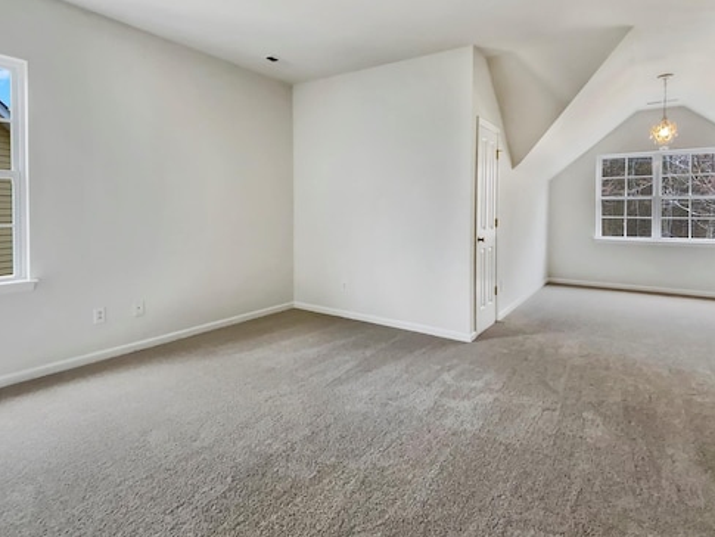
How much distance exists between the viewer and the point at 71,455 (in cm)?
216

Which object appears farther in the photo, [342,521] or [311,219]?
[311,219]

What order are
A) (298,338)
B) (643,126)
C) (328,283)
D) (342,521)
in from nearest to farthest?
(342,521) → (298,338) → (328,283) → (643,126)

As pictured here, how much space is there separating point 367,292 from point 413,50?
2390 millimetres

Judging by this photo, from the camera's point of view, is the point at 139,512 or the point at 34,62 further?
the point at 34,62

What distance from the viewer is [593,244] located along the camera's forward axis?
266 inches

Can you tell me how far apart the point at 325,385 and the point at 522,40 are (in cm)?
322

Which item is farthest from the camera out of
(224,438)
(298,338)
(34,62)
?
(298,338)

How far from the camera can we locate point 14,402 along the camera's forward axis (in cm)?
276

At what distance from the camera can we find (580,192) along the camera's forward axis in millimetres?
6822

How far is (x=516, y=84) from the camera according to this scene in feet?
13.8

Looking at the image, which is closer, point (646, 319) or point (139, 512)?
point (139, 512)

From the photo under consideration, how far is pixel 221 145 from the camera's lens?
4326 millimetres

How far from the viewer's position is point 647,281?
636cm

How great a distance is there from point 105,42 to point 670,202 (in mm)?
7193

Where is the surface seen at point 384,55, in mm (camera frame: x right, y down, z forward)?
(255, -1991, 4062)

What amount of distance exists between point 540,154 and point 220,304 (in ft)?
13.4

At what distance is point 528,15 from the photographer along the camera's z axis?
10.3 ft

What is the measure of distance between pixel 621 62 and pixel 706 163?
10.8 ft

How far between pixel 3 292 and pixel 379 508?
9.25ft

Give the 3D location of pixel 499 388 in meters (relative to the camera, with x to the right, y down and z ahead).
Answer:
(0.95, 0.81, 2.86)

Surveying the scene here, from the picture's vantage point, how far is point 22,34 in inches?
118

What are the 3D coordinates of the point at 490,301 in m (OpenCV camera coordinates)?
(1.39, 0.35, 4.48)
